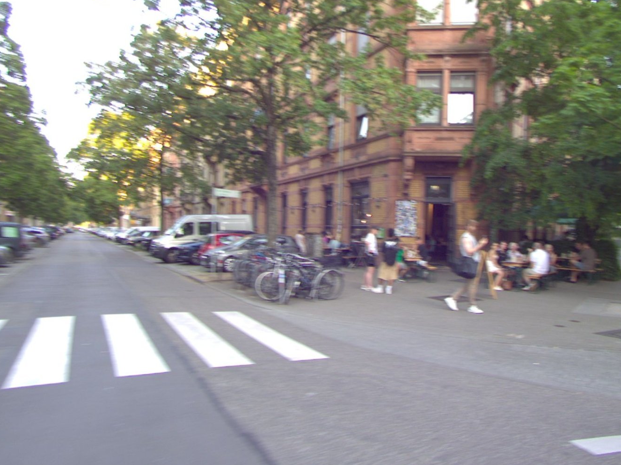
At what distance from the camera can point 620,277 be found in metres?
16.0

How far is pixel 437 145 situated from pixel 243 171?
324 inches

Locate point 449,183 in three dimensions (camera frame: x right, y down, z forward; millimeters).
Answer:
(5606, -1886, 18604)

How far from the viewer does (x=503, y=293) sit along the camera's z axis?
11.5 m

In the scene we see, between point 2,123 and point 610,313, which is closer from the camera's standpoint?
point 610,313

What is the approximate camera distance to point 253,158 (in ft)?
61.2

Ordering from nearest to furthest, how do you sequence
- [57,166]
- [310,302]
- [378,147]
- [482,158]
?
[310,302], [482,158], [378,147], [57,166]

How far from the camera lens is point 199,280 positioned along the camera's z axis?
48.9 ft

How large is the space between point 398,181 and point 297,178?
8993 millimetres

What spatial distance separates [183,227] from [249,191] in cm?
1070

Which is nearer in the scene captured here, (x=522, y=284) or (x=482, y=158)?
(x=522, y=284)

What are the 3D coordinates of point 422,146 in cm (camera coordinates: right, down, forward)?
(419, -307, 1731)

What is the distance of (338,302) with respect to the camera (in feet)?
33.8

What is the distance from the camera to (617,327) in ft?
25.2

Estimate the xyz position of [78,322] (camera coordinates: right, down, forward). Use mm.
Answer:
(-3692, 1384, 7427)

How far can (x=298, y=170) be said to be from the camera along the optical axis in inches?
1036

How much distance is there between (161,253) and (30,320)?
15.8m

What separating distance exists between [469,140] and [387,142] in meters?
4.17

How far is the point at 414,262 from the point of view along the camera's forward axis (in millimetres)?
15823

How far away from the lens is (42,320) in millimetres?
7497

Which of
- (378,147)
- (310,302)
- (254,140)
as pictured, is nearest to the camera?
(310,302)

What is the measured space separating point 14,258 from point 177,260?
23.1 ft

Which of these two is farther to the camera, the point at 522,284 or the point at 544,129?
the point at 544,129
